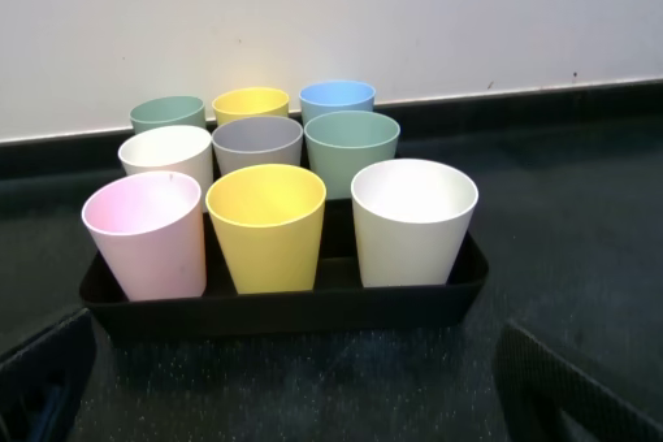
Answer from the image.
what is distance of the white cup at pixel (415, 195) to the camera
Roughly 288 mm
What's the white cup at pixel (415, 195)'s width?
Roughly 65 mm
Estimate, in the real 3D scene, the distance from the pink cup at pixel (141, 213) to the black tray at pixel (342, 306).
Roughly 160 mm
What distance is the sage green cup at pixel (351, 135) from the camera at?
Roughly 371 mm
